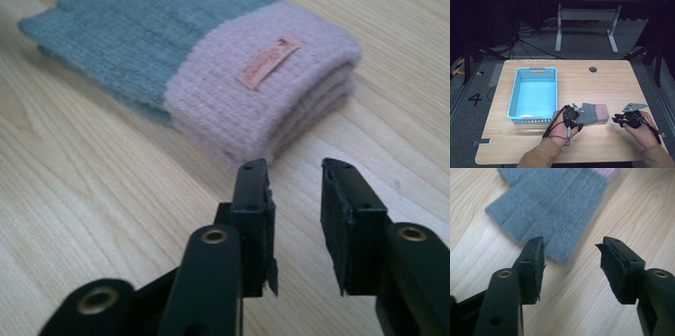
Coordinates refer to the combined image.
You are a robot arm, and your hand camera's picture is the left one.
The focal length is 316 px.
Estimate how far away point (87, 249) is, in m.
0.134
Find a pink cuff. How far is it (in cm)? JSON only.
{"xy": [267, 70], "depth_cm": 12.9}
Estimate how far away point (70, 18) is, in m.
0.167
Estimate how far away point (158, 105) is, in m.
0.143
